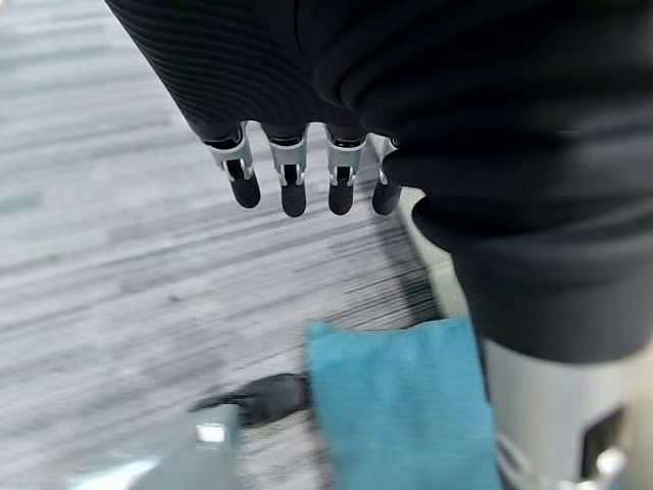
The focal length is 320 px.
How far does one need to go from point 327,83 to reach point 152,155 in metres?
0.710

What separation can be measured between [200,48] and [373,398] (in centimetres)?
49.8

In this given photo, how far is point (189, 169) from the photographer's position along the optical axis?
2.137ft

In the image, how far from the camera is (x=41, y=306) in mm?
536

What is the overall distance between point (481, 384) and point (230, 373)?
1.327 feet

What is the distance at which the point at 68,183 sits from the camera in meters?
0.608

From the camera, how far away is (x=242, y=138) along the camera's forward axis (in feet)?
0.445

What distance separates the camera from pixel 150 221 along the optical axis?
23.97 inches

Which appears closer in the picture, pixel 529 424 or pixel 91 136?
pixel 529 424

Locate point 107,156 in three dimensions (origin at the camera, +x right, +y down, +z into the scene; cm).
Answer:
(-44.8, -21.2, 63.6)

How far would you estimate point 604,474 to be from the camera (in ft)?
0.199

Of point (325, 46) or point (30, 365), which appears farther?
point (30, 365)

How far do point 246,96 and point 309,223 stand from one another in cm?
55.6

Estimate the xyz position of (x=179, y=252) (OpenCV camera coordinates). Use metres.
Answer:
(-0.288, -0.020, 0.597)

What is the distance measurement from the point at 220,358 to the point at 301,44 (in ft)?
1.859

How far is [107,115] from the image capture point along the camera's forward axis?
662 millimetres

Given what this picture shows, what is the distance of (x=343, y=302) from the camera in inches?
24.03

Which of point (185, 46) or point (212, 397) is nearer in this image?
point (185, 46)

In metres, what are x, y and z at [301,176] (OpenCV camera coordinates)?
(-0.019, -0.051, 0.185)

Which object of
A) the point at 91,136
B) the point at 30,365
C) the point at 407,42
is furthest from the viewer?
the point at 91,136

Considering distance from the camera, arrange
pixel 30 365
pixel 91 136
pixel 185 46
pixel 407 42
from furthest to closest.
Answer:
1. pixel 91 136
2. pixel 30 365
3. pixel 185 46
4. pixel 407 42

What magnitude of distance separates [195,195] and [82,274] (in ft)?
0.782

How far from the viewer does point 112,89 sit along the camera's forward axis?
26.91 inches
